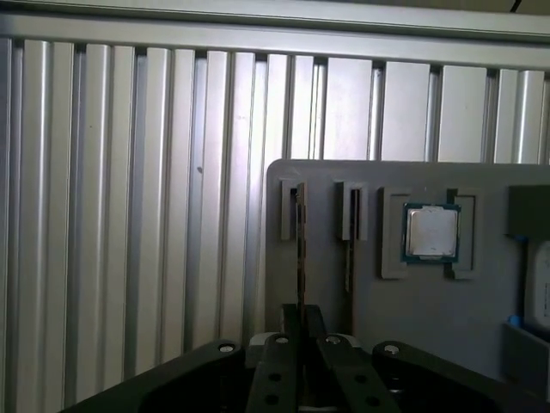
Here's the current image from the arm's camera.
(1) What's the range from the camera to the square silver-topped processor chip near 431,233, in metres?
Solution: approximately 0.214 m
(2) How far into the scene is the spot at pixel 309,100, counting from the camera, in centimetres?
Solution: approximately 22.8 cm
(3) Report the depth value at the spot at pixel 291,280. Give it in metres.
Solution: approximately 0.225 m
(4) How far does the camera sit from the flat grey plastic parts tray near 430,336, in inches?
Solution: approximately 9.0 in
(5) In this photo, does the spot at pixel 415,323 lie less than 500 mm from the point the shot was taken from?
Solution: yes
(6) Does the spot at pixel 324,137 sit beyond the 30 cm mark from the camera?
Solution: no
